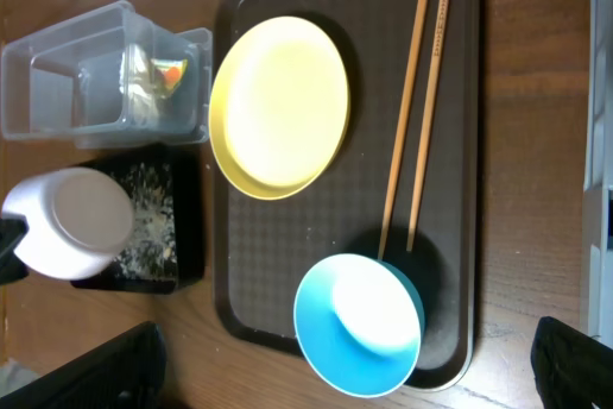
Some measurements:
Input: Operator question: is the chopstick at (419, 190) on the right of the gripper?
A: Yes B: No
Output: A
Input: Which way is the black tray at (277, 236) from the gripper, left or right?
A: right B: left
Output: B
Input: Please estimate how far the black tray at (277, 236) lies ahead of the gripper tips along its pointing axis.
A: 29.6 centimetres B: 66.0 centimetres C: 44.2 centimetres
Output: A
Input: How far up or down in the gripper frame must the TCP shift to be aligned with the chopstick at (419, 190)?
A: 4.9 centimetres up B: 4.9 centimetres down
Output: B
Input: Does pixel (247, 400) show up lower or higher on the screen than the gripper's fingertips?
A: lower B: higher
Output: A
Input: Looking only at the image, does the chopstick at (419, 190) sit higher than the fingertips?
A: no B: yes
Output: B
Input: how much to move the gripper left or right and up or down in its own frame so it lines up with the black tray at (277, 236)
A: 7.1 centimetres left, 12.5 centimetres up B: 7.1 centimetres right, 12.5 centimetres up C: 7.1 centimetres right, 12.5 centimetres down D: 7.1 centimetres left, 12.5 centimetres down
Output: D
